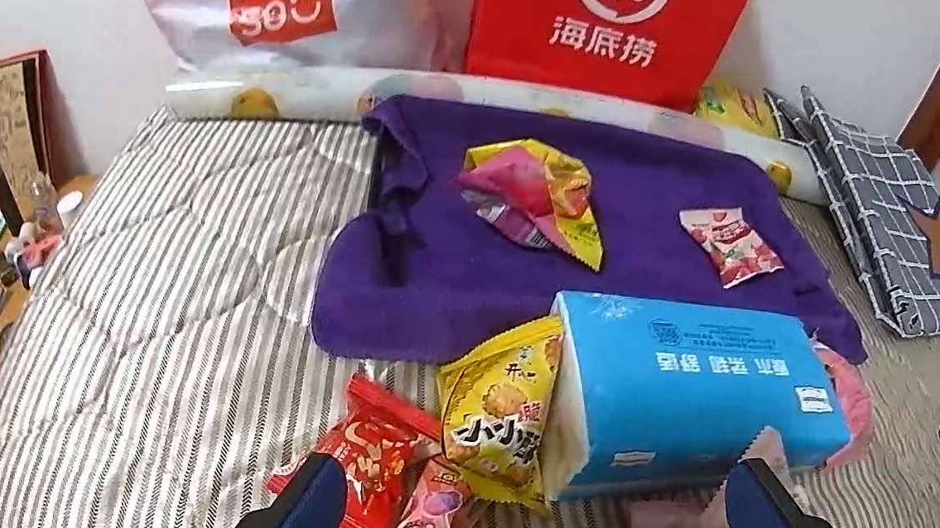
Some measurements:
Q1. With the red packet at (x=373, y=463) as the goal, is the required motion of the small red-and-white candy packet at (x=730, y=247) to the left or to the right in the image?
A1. left

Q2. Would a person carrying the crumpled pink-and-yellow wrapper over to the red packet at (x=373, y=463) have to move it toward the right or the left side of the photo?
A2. left

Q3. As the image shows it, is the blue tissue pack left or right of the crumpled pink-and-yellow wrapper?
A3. right

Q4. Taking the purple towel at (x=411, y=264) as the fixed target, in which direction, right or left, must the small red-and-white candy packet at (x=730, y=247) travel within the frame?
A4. left

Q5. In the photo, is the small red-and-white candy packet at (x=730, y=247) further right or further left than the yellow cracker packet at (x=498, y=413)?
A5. right

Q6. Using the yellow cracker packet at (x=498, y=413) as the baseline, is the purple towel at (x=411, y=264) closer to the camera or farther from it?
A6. farther

